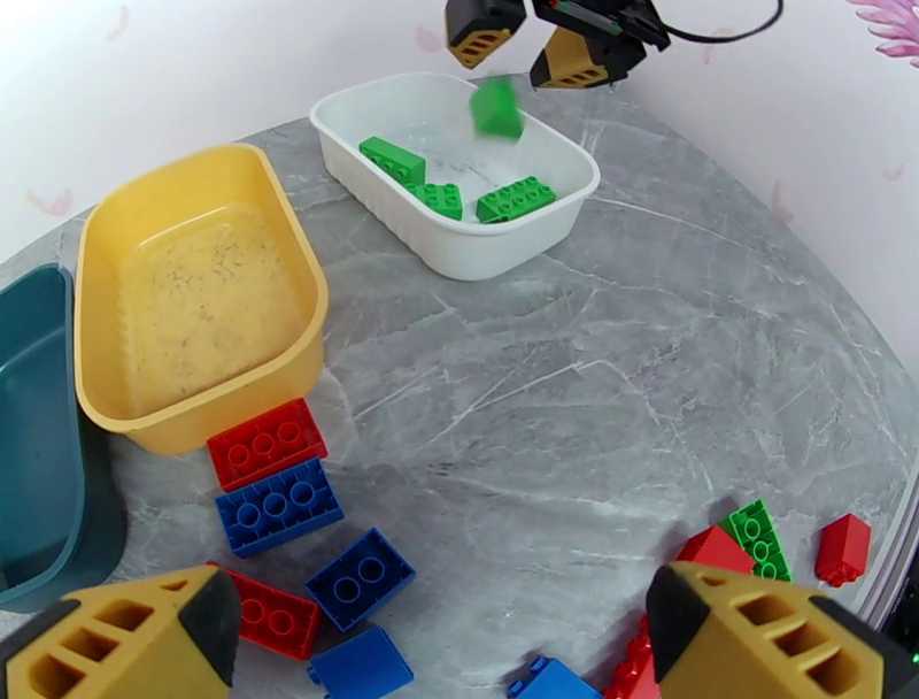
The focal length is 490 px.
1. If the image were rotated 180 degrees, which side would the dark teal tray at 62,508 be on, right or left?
Right
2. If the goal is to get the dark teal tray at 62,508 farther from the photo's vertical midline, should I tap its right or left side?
Right
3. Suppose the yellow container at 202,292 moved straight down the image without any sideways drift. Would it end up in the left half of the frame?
Yes
